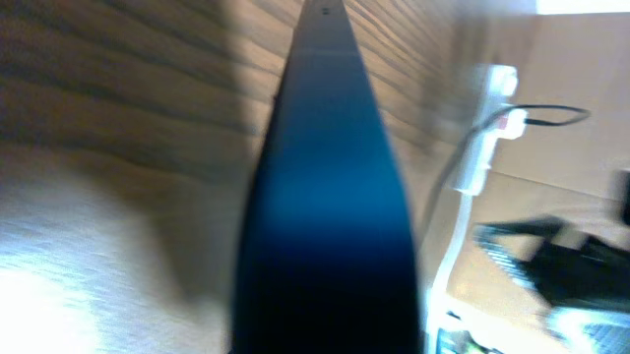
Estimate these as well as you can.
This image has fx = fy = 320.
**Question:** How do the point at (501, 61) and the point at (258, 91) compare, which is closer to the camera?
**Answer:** The point at (258, 91)

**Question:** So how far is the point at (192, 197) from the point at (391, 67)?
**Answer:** Roughly 6.5 inches

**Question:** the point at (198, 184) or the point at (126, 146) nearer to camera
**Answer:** The point at (126, 146)

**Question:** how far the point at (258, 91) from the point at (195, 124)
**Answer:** Roughly 1.2 inches

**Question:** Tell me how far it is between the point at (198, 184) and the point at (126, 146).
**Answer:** Roughly 1.2 inches

